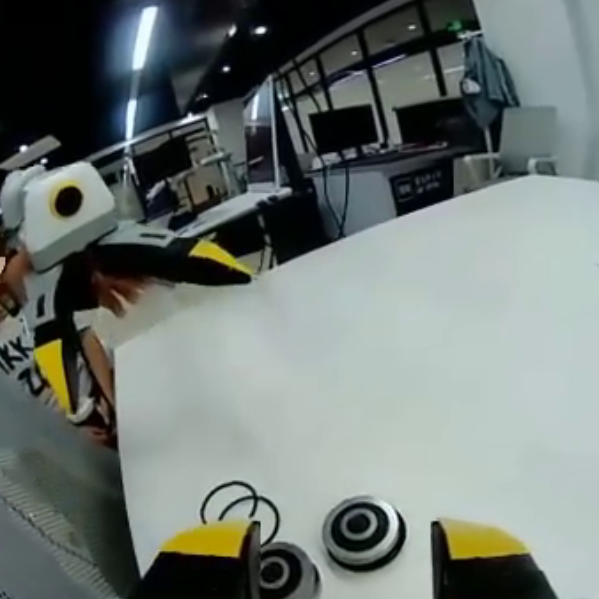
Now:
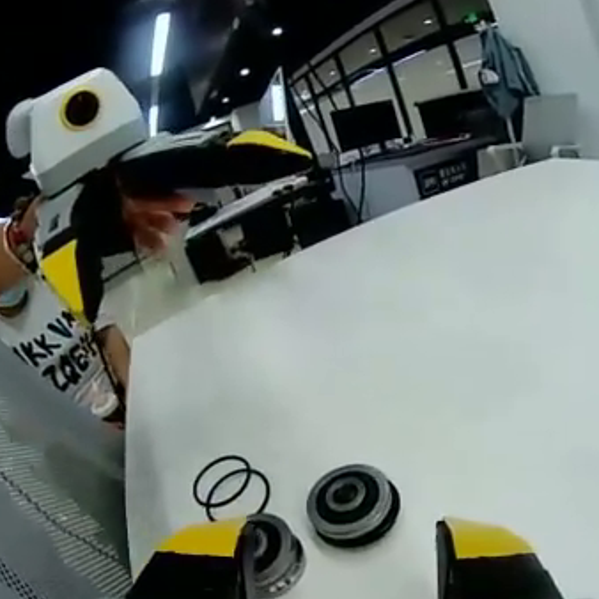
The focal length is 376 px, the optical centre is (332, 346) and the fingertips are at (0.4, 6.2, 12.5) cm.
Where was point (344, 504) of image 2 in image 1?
[358, 533]
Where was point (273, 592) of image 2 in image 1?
out of view
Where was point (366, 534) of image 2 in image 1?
[378, 560]
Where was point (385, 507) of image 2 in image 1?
[394, 535]
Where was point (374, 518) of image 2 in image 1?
[386, 545]
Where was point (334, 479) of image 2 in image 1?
[346, 510]
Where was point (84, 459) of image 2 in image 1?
[80, 480]
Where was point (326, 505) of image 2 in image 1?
[341, 534]
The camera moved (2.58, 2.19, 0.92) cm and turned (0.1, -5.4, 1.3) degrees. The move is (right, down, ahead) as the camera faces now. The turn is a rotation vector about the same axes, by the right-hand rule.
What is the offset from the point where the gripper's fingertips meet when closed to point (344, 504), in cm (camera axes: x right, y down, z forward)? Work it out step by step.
In image 1: (358, 533)
Lens distortion: large, but it mostly cancels out here
Without the rotation = (358, 533) rotated by (-0.1, 5.4, -1.3) degrees = (398, 535)
Shift in x = 398 - 344 = 54 px
Pixels from centre = 398 - 332 = 66 px
Depth = (focal length · move right - pixels from centre · move ahead) / shift = (376 · 2.58 - 66 · 0.92) / 54 = (970.08 - 60.72) / 54 = 909.36 / 54 = 16.8 cm
Right of the camera ≈ 0.6 cm
Down from the camera ≈ 7.5 cm
Offset = (right, down, depth) - fingertips = (0.6, 7.5, 16.8) - (0.4, 6.2, 12.5) = (0.2, 1.3, 4.3) cm
Would the fingertips close on that exact spot? no
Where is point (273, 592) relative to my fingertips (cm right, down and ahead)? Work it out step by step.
In image 1: out of view, so can't triangulate
Depth ≈ 14.5 cm
Right of the camera ≈ -2.7 cm
Down from the camera ≈ 11.3 cm
Offset = (right, down, depth) - fingertips = (-2.7, 11.3, 14.5) - (0.4, 6.2, 12.5) = (-3.1, 5.1, 2.0) cm
Would the fingertips close on that exact spot? no
